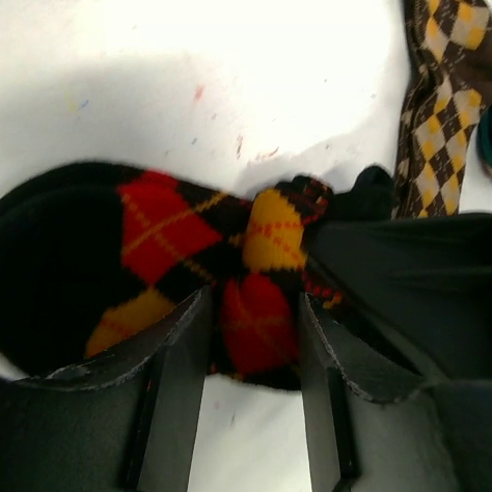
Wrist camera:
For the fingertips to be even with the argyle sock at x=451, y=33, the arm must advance 7.2 inches.
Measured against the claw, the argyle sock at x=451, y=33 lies right.
